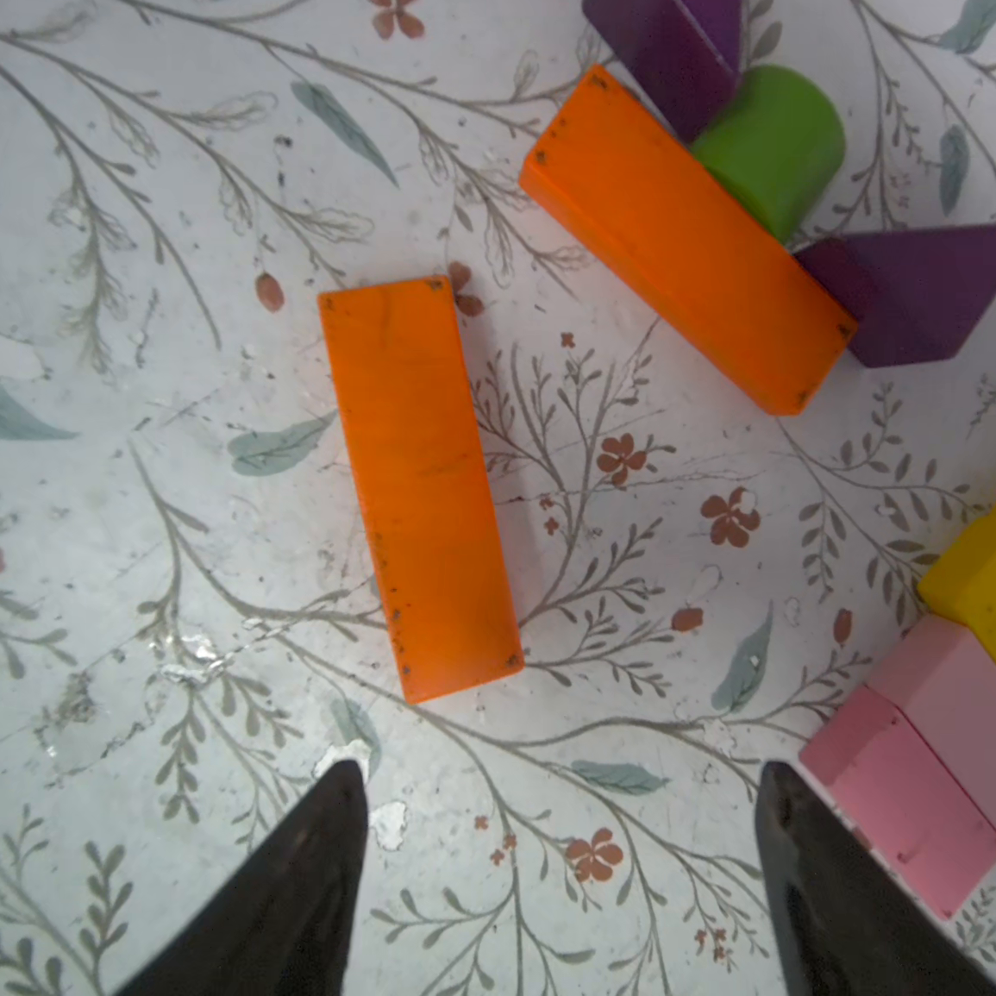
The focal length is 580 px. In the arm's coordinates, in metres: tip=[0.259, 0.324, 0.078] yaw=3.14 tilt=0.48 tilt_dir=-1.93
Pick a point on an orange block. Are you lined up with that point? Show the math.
Orange block: at (419, 491)
Spot straight below the gripper: (525, 668)
Offset right in the picture ≈ -0.026 m
Offset up in the picture ≈ 0.045 m
Picture right, in the arm's axes = (cos(yaw), sin(yaw)) = (cos(3.14), sin(3.14)) = (-1.000, 0.002)
Picture up, in the arm's axes = (-sin(yaw), cos(yaw)) = (-0.002, -1.000)
Move = offset right × picture right + offset up × picture up = -0.026 × (-1.000, 0.002) + 0.045 × (-0.002, -1.000) = (0.026, -0.045) m
Goal = tip + move = (0.259, 0.324) + (0.026, -0.045) = (0.285, 0.279) m
Length of the move = √(0.026² + (-0.045)²) = 0.052 m
Lined up (within 0.02 m)? 0.052 ≥ 0.02, so no
